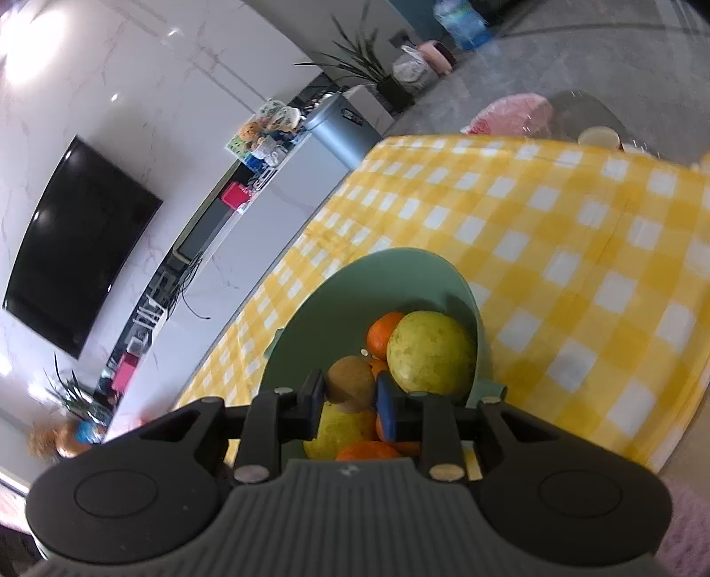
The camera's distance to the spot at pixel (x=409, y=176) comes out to 45.6 cm.
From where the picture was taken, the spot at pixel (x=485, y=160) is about 35.6 cm away.
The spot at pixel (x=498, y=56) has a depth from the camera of 140.0 cm.
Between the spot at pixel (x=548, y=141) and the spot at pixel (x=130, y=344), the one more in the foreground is the spot at pixel (x=548, y=141).
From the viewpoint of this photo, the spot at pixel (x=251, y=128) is 164.9 cm away.
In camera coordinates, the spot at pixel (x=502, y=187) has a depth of 31.4 cm.
